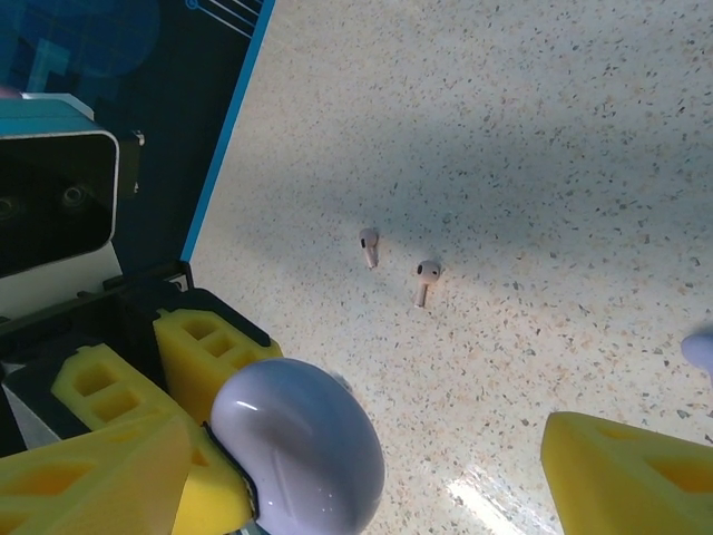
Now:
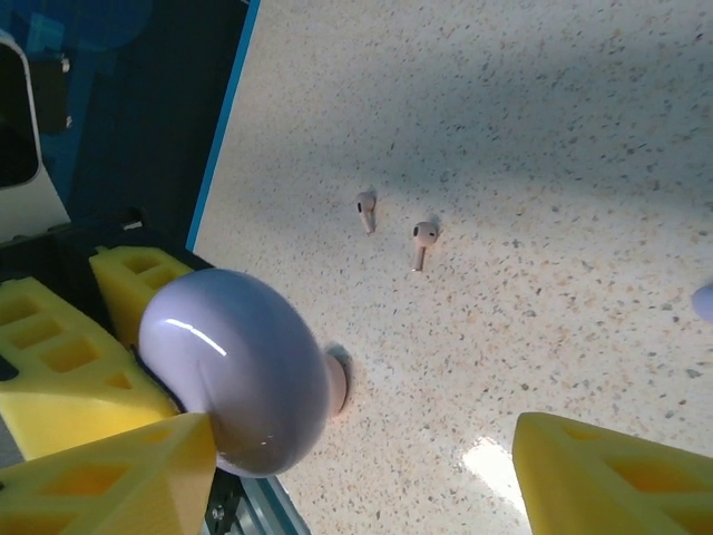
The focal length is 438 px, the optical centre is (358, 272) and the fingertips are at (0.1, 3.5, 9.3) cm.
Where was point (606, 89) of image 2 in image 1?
[600, 149]
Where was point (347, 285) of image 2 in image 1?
[347, 317]
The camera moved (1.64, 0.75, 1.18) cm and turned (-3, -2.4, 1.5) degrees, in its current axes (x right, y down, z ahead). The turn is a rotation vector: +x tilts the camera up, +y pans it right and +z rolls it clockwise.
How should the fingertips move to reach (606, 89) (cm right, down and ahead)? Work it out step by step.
Match in image 1: (600, 149)
Lens distortion: small
With the camera's turn undone = (600, 149) rotated by (3, 2.4, -1.5) degrees = (625, 114)
Parallax in y = 114 - 89 = 25 px
Pixels from centre = 114 - 272 = -158 px
Depth = (focal length * move down - pixels from centre * move ahead) / parallax = (438 * 0.75 - (-158) * 1.18) / 25 = (328.5 - (-186.44)) / 25 = 514.94 / 25 = 20.6 cm
Right of the camera: about 11.9 cm
Down from the camera: about -8.7 cm
From the fingertips = (right, down, depth) - fingertips = (11.9, -8.7, 20.6) - (0.1, 3.5, 9.3) = (11.8, -12.2, 11.3) cm
If I closed now, would that point be between the fingertips? no
